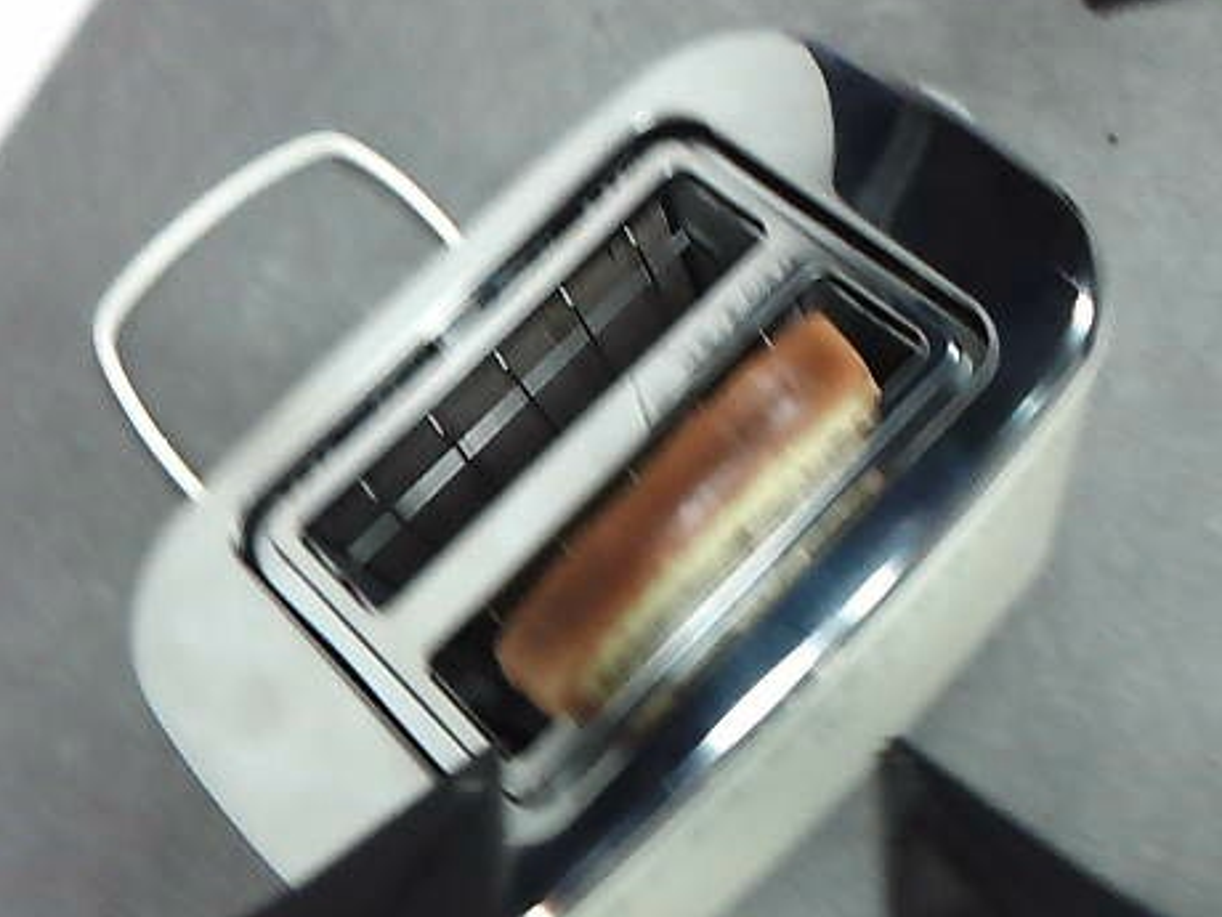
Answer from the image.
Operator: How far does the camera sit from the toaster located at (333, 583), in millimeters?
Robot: 299 mm
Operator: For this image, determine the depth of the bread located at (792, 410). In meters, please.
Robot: 0.255 m
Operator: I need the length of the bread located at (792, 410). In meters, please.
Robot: 0.102 m
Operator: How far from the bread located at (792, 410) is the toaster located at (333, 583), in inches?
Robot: 4.9 in
